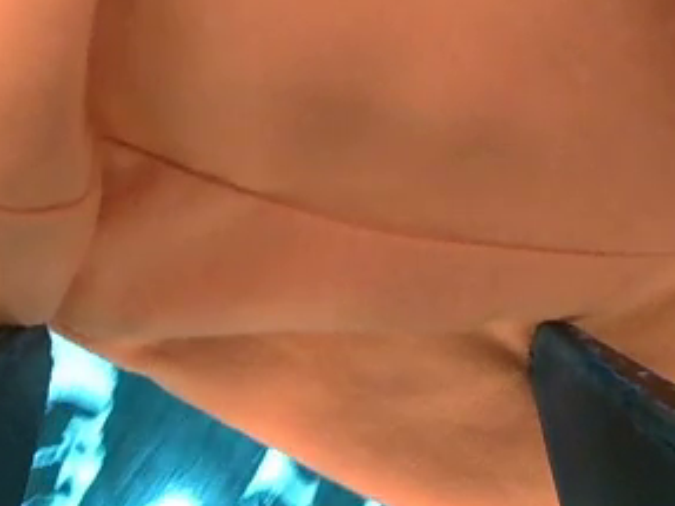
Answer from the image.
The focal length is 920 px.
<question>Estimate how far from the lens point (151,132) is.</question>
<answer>Approximately 139 mm</answer>
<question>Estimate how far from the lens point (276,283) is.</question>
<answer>Approximately 144 mm</answer>
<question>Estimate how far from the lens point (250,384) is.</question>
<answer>Approximately 155 mm</answer>
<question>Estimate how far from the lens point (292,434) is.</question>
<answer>Approximately 158 mm</answer>
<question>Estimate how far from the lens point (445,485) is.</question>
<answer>Approximately 158 mm</answer>
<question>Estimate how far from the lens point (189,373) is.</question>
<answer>Approximately 155 mm</answer>
